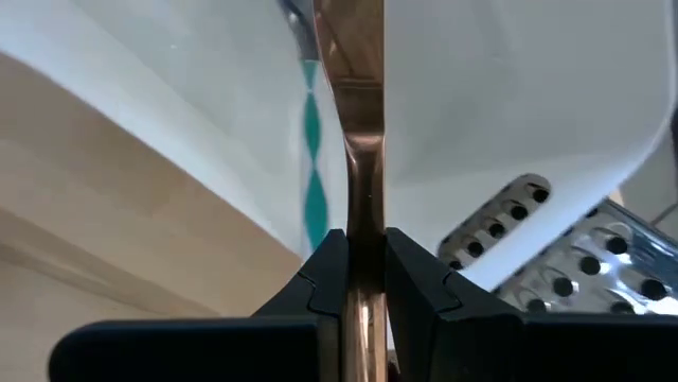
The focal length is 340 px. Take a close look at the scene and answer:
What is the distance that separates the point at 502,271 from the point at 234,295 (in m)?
0.14

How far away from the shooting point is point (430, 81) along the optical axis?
174 millimetres

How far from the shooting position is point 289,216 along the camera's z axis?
7.42 inches

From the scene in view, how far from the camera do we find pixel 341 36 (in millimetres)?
96

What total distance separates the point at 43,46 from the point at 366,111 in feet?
0.39

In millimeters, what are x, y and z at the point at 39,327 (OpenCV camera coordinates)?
(-149, 69, 171)

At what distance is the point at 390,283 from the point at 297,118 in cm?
10.0

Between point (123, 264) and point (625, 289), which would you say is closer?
point (625, 289)

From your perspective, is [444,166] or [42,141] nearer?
[42,141]

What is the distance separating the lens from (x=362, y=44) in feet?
0.32

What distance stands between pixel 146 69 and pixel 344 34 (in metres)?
0.09

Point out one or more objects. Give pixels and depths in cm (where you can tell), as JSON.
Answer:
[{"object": "tub", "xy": [509, 96]}, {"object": "slim copper-coloured utensil", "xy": [361, 126], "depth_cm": 10.1}]

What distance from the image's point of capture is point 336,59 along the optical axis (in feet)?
0.32

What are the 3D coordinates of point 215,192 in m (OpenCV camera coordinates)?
(-0.059, 0.001, 0.169)

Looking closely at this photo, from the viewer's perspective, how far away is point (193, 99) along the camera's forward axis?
146 millimetres

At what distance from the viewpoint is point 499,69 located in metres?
0.17

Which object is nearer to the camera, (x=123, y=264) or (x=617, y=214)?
(x=617, y=214)

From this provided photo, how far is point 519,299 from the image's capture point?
0.450 feet
